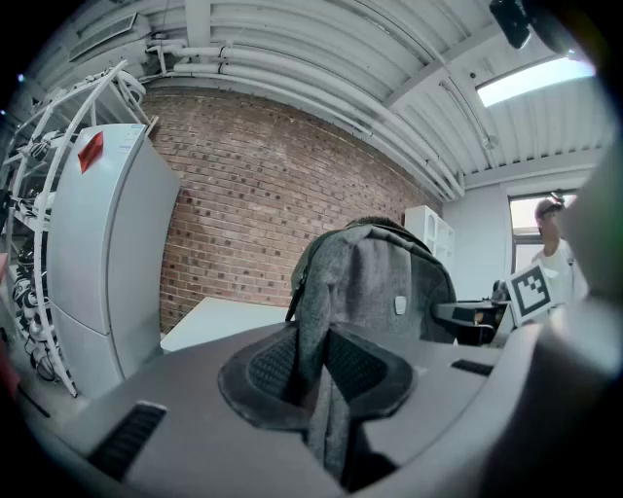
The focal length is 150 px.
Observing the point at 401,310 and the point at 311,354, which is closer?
the point at 311,354

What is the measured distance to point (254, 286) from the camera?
1.022 metres

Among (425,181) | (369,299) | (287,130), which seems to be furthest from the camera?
(425,181)

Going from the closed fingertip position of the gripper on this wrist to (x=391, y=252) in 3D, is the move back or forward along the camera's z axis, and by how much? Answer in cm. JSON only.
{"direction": "forward", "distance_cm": 4.9}

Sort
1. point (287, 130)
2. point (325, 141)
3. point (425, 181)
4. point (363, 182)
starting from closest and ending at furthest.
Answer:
point (287, 130)
point (325, 141)
point (363, 182)
point (425, 181)

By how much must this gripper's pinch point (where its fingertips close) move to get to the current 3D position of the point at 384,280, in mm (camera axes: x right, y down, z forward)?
(75, -17, 44)

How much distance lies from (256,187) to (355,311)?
1.123 m

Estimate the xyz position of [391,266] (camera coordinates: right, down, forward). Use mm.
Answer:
(94, 21, 158)

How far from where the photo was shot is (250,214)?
101.0cm

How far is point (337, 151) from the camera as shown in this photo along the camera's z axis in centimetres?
128.6

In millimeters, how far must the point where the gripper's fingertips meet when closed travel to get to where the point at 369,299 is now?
64

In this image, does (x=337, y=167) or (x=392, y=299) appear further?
(x=337, y=167)

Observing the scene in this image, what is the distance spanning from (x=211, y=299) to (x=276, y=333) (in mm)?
1095

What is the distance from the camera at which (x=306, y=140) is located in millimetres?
1164

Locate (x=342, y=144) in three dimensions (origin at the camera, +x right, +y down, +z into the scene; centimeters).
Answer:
(31.8, -107.5, 130.9)

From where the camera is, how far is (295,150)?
112.8 centimetres

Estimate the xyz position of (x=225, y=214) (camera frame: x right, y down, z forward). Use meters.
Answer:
(-0.609, -0.244, 0.945)

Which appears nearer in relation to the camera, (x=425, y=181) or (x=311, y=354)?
(x=311, y=354)

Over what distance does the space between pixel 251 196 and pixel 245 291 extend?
69.5cm

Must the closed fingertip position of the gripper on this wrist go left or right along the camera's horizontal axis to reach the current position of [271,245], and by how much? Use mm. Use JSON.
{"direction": "left", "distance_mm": 305}

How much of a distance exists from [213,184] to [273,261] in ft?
2.376

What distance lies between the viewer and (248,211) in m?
1.004

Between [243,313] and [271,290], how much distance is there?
284 millimetres

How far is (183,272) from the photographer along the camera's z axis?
0.835m

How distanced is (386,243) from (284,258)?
0.994 metres

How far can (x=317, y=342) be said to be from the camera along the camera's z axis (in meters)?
0.095

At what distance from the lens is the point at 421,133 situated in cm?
116.0
